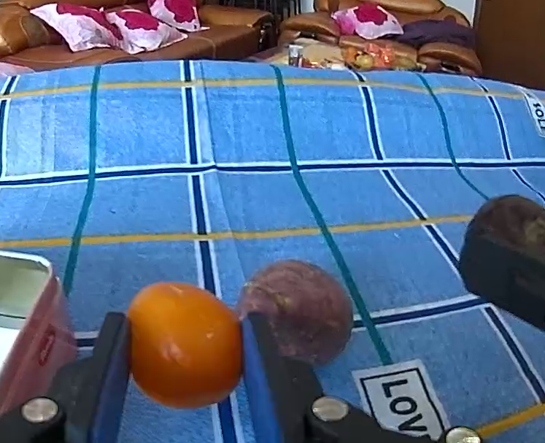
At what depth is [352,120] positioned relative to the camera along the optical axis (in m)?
0.375

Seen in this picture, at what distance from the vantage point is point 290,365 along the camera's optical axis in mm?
98

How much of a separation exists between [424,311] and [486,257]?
4.59 inches

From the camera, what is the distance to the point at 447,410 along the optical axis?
0.179 metres

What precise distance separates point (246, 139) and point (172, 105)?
6.5 centimetres

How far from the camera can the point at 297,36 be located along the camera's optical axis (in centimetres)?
313.6

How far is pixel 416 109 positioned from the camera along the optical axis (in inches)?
15.39

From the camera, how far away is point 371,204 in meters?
0.320

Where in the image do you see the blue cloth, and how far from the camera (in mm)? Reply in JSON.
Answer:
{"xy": [169, 152], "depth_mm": 333}

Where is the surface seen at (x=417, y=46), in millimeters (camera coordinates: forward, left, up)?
(3054, -1135, 1279)

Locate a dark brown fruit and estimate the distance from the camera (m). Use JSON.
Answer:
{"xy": [518, 226], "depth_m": 0.132}

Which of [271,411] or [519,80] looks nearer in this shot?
[271,411]

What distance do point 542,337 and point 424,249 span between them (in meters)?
0.097

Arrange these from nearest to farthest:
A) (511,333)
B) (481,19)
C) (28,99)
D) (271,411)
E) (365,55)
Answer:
1. (271,411)
2. (511,333)
3. (28,99)
4. (365,55)
5. (481,19)

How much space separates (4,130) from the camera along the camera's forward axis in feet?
0.999

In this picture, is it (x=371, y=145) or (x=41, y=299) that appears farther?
(x=371, y=145)

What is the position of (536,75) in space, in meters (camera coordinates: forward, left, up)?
(3.537, -2.570, 1.317)

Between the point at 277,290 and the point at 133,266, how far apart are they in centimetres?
10.3

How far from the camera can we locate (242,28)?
3.001 metres
